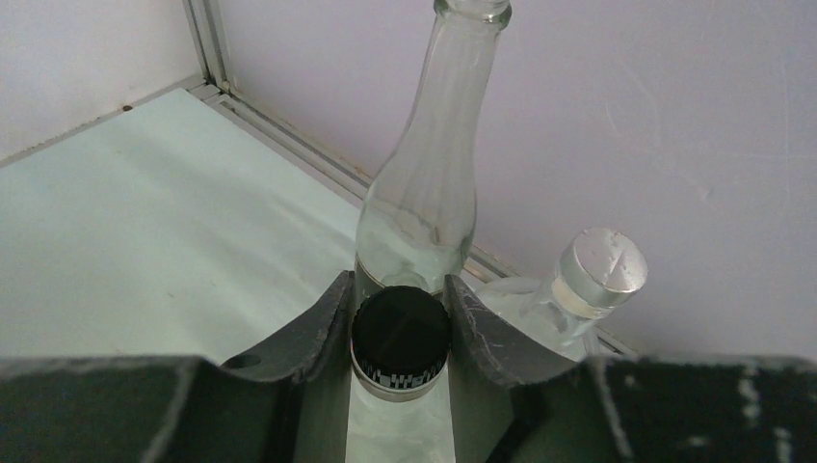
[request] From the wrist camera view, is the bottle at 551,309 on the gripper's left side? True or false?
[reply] False
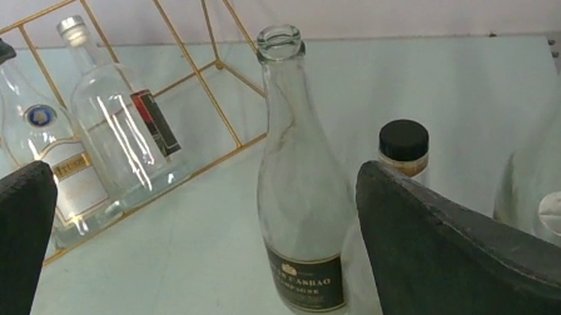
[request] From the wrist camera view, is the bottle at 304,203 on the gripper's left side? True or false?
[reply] False
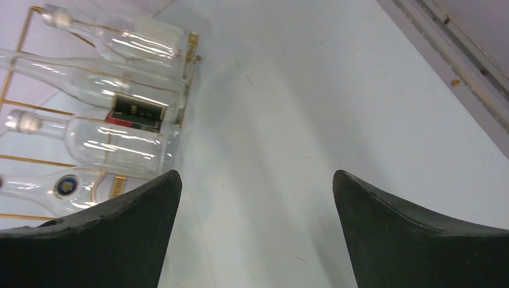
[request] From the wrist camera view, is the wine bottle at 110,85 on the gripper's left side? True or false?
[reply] True
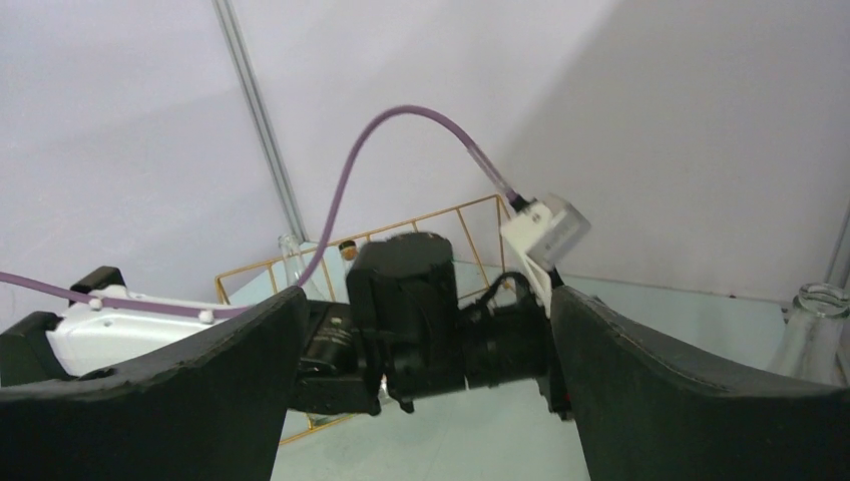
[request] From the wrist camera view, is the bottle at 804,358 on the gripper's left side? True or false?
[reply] False
